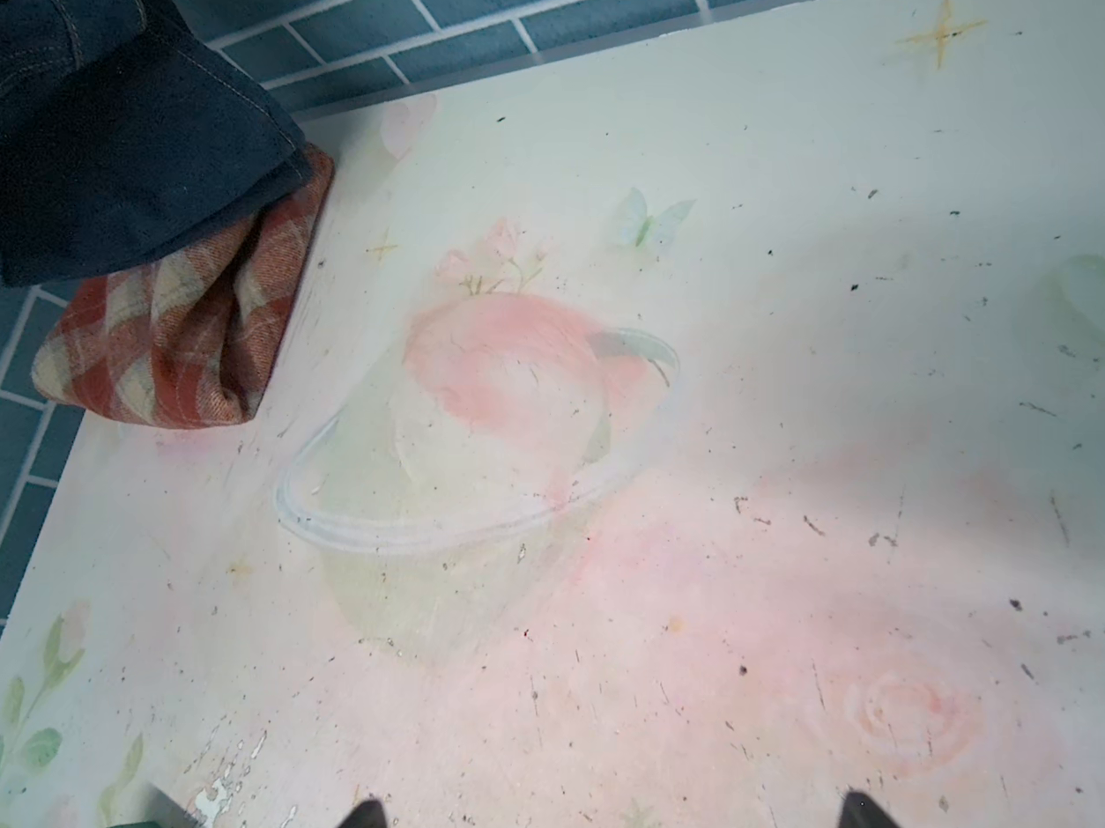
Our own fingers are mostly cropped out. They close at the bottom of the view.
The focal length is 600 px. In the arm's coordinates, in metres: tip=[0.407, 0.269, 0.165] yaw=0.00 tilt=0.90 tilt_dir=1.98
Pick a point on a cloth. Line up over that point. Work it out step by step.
Cloth: at (162, 343)
Going straight down, the gripper lands at: (775, 754)
Offset right in the image ≈ -0.349 m
Offset up in the image ≈ 0.224 m
Image right, in the arm's axes = (cos(yaw), sin(yaw)) = (cos(0.00), sin(0.00)) = (1.000, 0.000)
Image up, in the arm's axes = (-sin(yaw), cos(yaw)) = (0.000, 1.000)
Move = offset right × image right + offset up × image up = -0.349 × (1.000, 0.000) + 0.224 × (0.000, 1.000) = (-0.349, 0.224) m
Goal = tip + move = (0.407, 0.269) + (-0.349, 0.224) = (0.058, 0.493) m
Distance to move = √((-0.349)² + 0.224²) = 0.415 m
Lined up before moving (within 0.02 m)? 0.415 ≥ 0.02, so no
